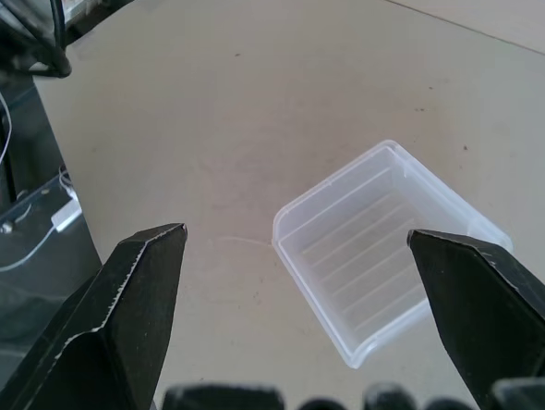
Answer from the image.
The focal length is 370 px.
depth from camera for pixel <111, 380>
(Unit: m)

0.062 m.

What's the z-distance of pixel <221, 256> from the camera? (Unit: m)

0.311 m.

How far is pixel <436, 279> from me, looking through this camera? (Unit: m)

0.092 m.

quick q: pixel <189, 169> farther from cam than pixel <263, 304>?

Yes.

Compare pixel <336, 290> with pixel <187, 205>: which one is closer to the camera?

Pixel <336, 290>.

